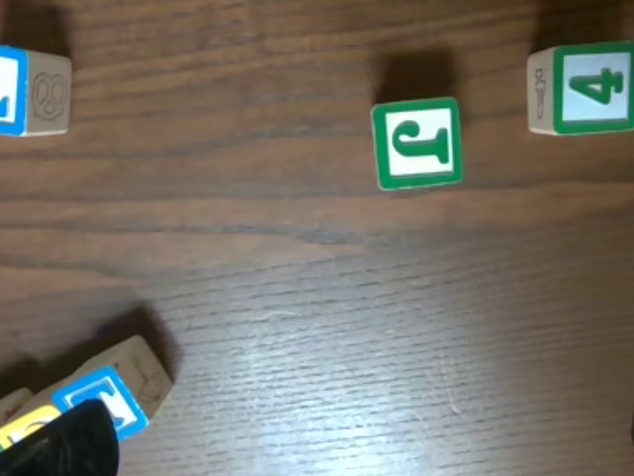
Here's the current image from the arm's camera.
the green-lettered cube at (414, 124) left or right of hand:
right
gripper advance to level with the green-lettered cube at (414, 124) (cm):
11.7
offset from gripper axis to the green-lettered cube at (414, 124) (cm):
right: 1.9 / up: 2.8
